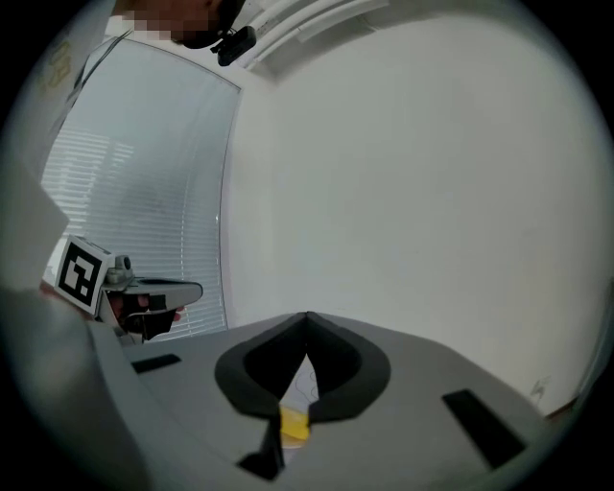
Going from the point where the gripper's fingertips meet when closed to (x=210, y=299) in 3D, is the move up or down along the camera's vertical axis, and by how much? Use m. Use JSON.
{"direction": "down", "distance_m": 0.177}

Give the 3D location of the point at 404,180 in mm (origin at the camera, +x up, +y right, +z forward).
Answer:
(213, 330, 417)

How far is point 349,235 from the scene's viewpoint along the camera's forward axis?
21.06 inches

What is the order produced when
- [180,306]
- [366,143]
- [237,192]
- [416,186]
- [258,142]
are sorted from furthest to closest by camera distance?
[258,142] > [237,192] > [366,143] > [416,186] > [180,306]

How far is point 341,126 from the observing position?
55.3 centimetres

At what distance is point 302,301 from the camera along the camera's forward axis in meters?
0.655

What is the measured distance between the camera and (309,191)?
652 millimetres

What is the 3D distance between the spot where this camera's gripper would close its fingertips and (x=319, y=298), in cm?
53.3

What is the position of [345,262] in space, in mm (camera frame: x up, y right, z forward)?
(-73, 148, 542)

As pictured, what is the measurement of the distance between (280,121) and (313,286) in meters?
1.067

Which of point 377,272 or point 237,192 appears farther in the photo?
point 237,192

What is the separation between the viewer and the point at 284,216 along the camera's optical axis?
2.433ft

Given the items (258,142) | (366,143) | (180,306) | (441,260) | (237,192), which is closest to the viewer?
(180,306)

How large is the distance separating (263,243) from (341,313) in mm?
501

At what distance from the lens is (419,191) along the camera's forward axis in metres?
0.389

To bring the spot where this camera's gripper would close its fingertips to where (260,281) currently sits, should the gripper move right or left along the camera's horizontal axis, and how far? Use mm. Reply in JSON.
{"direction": "left", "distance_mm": 225}

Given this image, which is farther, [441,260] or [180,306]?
[441,260]

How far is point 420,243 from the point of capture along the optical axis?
39.0 cm

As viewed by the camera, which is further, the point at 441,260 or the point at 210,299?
the point at 210,299

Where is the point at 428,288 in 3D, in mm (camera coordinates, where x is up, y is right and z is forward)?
(-142, 380, 367)

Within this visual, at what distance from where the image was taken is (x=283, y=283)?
28.80 inches

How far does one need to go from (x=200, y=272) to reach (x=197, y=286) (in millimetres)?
438

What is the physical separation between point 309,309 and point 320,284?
0.462ft

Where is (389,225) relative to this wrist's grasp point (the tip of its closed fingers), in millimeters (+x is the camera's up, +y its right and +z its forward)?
(112, 283, 344)

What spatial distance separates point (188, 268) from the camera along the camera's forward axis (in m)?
0.458

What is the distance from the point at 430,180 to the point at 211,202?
84.2cm

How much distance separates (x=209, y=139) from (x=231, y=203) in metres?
0.365
